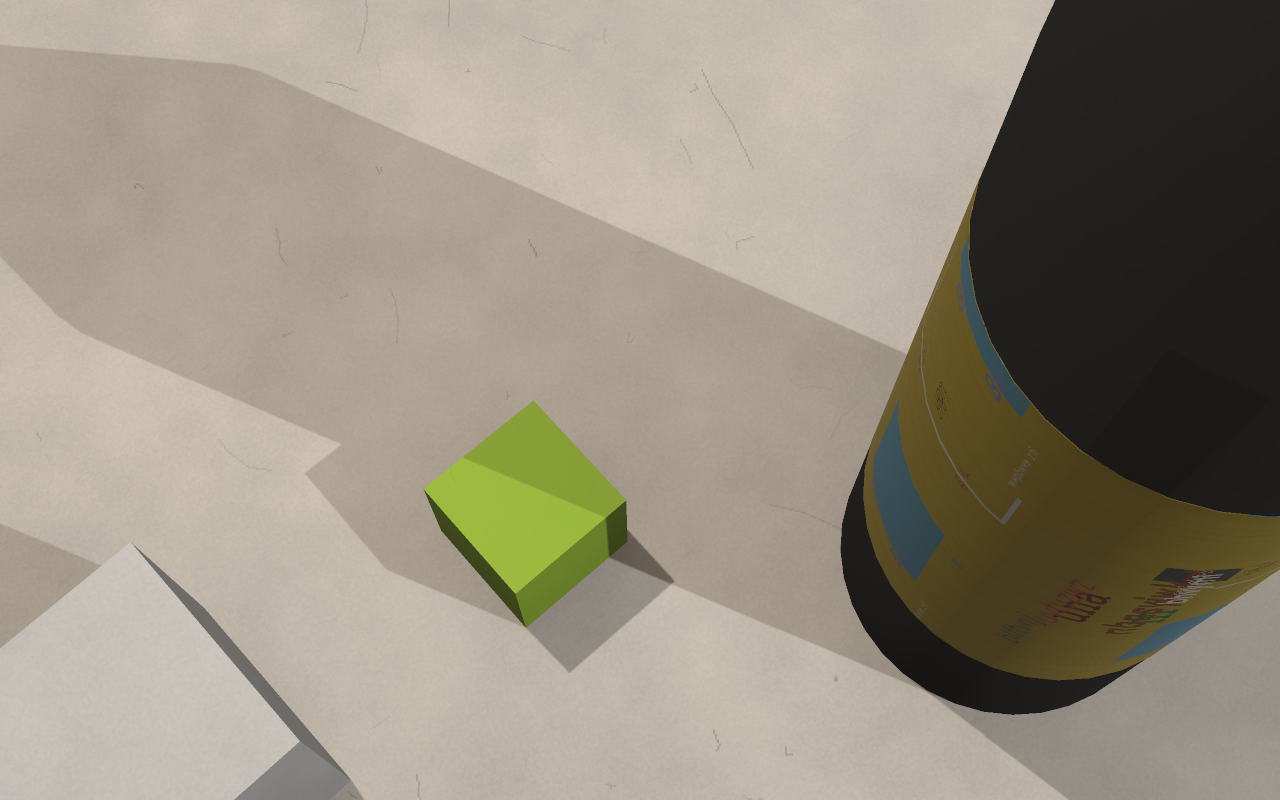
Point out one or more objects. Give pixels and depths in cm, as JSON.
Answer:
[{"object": "cube", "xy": [529, 513], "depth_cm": 32.4}]

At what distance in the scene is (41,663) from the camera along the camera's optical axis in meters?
0.289

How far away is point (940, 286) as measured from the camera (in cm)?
23.9

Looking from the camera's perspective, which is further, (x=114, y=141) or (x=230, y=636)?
(x=114, y=141)

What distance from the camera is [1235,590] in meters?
0.243

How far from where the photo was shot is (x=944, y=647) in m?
0.309

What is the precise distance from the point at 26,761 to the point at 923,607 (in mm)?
176

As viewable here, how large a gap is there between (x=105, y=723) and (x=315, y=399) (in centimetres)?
10.6

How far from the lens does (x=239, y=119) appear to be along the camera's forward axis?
0.399 metres

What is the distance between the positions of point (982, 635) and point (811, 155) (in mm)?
154

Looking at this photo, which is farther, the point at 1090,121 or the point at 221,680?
the point at 221,680

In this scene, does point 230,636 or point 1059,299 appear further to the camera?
point 230,636

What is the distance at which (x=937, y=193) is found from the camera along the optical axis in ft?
1.279

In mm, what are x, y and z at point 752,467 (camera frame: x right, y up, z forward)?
(27, -16, 362)

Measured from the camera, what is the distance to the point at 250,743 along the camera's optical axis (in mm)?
284

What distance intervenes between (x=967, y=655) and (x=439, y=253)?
16.8 cm

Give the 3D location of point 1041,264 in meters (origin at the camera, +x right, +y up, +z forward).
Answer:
(0.050, 0.017, 0.185)

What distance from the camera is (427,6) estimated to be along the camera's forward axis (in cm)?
41.2
